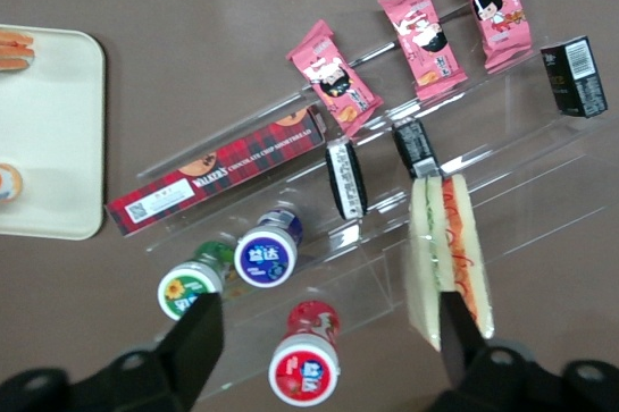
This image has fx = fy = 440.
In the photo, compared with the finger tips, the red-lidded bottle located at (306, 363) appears lower.
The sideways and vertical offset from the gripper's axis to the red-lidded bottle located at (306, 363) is 3.6 cm left and 14.1 cm down.
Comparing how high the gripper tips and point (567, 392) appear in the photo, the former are higher.
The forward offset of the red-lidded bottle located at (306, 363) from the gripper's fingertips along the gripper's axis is 17.8 cm.
